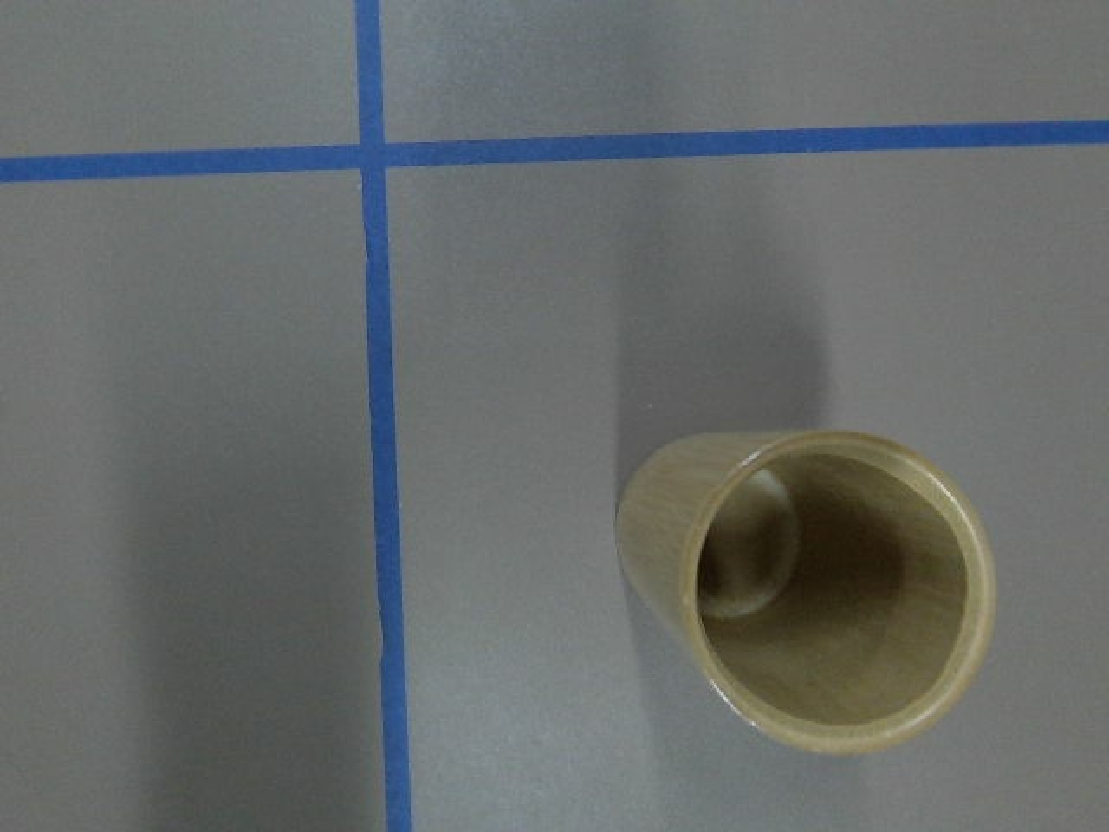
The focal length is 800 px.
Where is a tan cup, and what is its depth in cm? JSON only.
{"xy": [818, 567], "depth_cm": 30.4}
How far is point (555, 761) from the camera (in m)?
0.329
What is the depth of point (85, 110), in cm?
32.7
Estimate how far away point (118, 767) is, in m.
0.322
